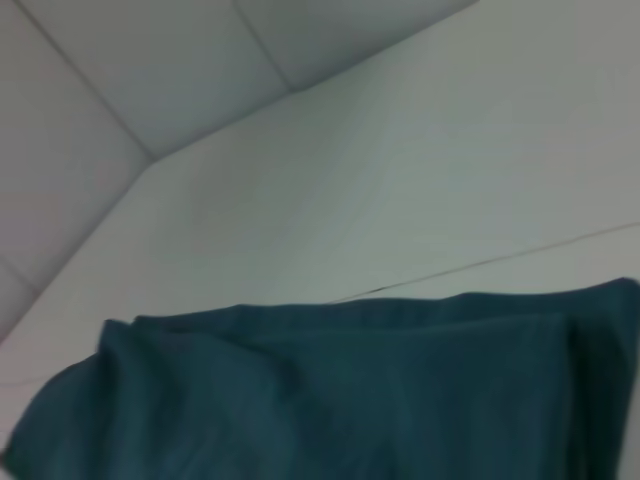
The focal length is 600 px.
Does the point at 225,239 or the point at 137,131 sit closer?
the point at 225,239

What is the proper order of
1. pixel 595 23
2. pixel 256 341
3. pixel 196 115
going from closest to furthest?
pixel 256 341, pixel 595 23, pixel 196 115

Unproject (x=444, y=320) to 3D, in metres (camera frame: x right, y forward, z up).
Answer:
(0.079, 0.406, -0.052)

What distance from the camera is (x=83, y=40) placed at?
1.111 metres

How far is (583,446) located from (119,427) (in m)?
0.408

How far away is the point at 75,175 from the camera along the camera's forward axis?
1.133 m

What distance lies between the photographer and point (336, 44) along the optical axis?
0.984 metres

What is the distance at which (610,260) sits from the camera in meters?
0.368

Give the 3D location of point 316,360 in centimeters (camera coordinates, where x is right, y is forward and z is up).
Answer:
(-0.7, 45.4, -8.8)

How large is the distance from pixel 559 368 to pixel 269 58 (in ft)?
2.763

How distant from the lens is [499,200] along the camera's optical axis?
1.575 ft

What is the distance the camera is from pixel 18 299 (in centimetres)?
100.8

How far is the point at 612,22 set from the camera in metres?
0.602

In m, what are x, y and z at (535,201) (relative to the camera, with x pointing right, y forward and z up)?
(0.156, 0.453, 0.031)

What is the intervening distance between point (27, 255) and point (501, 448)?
947 millimetres

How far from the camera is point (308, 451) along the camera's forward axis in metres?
0.387

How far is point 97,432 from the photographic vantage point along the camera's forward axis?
0.560m

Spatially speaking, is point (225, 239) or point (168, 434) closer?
point (168, 434)

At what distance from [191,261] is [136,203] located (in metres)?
0.409

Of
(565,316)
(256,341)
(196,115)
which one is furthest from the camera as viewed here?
(196,115)

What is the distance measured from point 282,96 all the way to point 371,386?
30.34 inches

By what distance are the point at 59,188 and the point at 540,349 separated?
0.991 meters

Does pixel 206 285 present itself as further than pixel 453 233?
Yes
